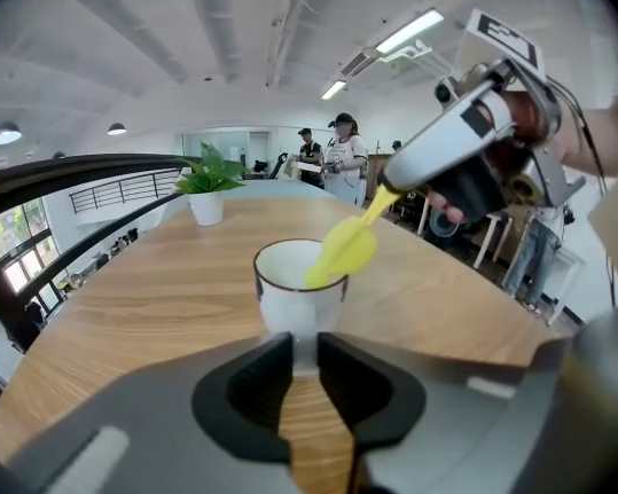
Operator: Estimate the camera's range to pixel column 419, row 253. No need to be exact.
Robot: Roughly 38cm from the viewpoint.
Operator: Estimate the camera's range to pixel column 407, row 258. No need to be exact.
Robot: Roughly 36cm from the viewpoint.
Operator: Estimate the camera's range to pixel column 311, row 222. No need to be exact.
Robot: Roughly 55cm from the viewpoint.
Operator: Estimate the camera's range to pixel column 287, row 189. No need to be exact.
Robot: Roughly 120cm from the viewpoint.
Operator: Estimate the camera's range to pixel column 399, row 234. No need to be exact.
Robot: Roughly 50cm from the viewpoint.
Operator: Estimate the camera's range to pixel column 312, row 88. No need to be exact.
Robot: Roughly 422cm from the viewpoint.
